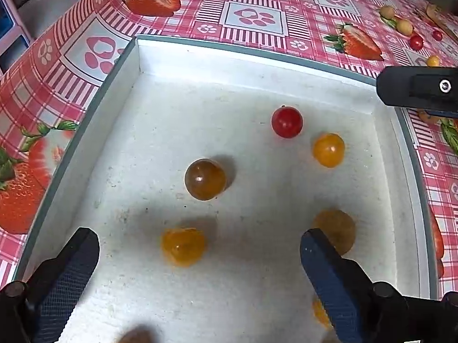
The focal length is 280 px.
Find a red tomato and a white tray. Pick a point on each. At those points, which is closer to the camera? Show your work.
Red tomato: at (287, 122), depth ≈ 17.7 cm
White tray: at (231, 320), depth ≈ 12.2 cm
Compare the depths: 12.2 < 17.7
Answer: white tray
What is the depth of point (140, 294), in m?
0.128
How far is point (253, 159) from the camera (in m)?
0.178
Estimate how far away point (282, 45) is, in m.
0.264
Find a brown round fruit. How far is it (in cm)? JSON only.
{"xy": [337, 225], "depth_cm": 12.9}
